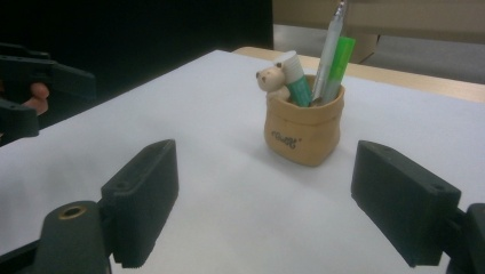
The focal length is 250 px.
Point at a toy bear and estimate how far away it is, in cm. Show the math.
Position in the image: (270, 77)
Opposite edges: (268, 67), (276, 97)
Apparent span = sqrt((276 - 268)^2 + (97 - 67)^2) = 31 px
Real span ≈ 3.0 cm
Depth = focal length * real span / apparent span = 250 * 3.0 / 31 = 24.2 cm
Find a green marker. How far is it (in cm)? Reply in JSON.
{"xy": [346, 43], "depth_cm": 23.3}
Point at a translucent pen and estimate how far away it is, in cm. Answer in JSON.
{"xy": [335, 25], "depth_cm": 22.1}
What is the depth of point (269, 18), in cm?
133.3
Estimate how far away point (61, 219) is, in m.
0.06
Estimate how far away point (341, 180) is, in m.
0.25
